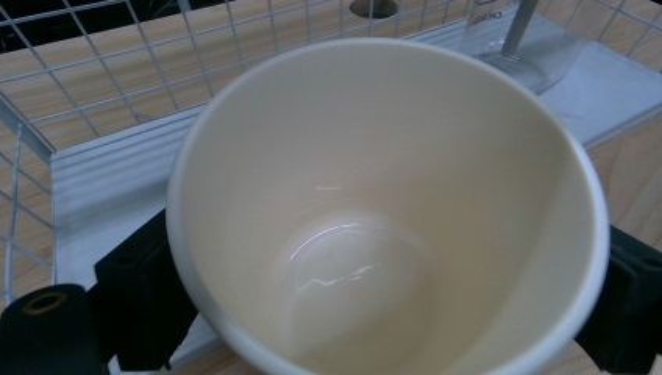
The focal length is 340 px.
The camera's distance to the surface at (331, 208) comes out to 12.7 centimetres.
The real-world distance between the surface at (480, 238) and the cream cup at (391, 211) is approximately 3.7 centimetres.
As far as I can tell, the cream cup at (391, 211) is 12.7 centimetres from the camera.
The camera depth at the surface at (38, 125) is 24.0 centimetres.
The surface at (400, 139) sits 10.6 centimetres from the camera.
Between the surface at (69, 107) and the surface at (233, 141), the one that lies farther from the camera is the surface at (69, 107).
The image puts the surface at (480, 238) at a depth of 9.6 centimetres.
